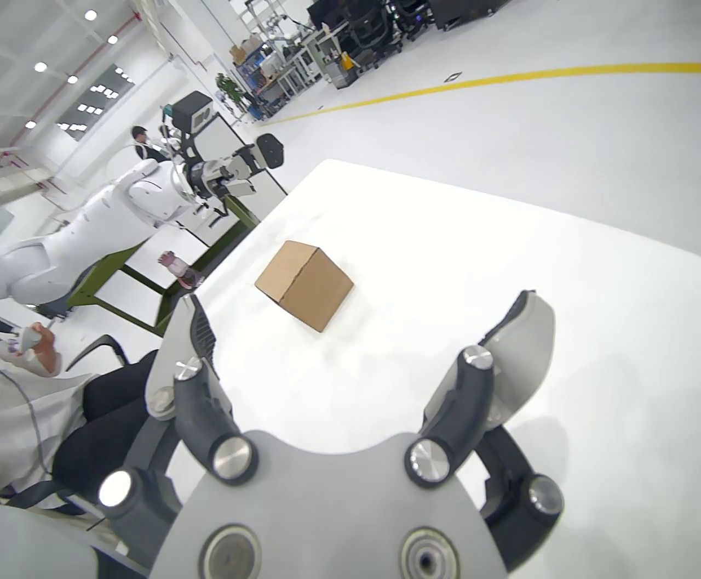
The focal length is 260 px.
Prompt: Which one is more in the foreground, the point at (256, 125) or the point at (349, 364)? Use a full sentence.
Response: The nearer to the camera, of the point at (256, 125) and the point at (349, 364), is the point at (349, 364).

Prompt: Which one is more in the foreground, the point at (106, 222) or the point at (425, 100)? Use a full sentence.
Response: The nearer to the camera, of the point at (106, 222) and the point at (425, 100), is the point at (106, 222).

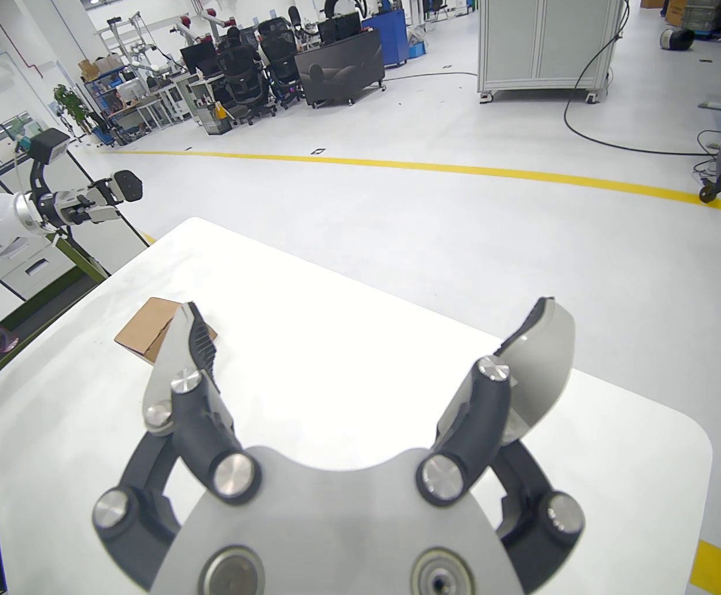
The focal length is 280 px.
Prompt: Which one is more in the foreground, the point at (301, 141) or the point at (326, 405)? Use a full sentence.
Response: The nearer to the camera, of the point at (301, 141) and the point at (326, 405), is the point at (326, 405).

Prompt: Which one is more in the foreground, the point at (127, 190) or the point at (237, 187)? Use a full sentence.
Response: The nearer to the camera, of the point at (127, 190) and the point at (237, 187), is the point at (127, 190).

